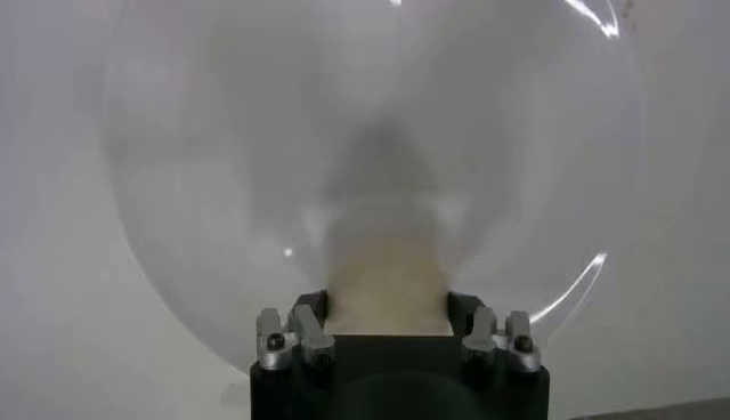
What is the depth value of the spot at pixel (595, 48) in cm?
Answer: 23.6 centimetres.
distance camera the spot at pixel (404, 190)
(Unit: cm)
Answer: 24.1 centimetres.
how far away is the spot at pixel (136, 87) from the spot at pixel (151, 298)
(Unit: cm)
Answer: 13.1 centimetres.
what is distance of the spot at pixel (151, 298) to the camera
(Unit: cm)
Answer: 24.0 centimetres.
How distant is the spot at pixel (595, 48) from the spot at pixel (530, 306) in cm?
Answer: 17.6 centimetres.
How far is the spot at pixel (83, 299) located from the spot at pixel (562, 213) in cm?
Answer: 32.2 centimetres.
please estimate depth for the spot at pixel (83, 299)
(Unit: cm)
Answer: 23.7 centimetres.
From this vantage point, how far off is the spot at pixel (136, 87) in cm?
Answer: 21.6 centimetres.
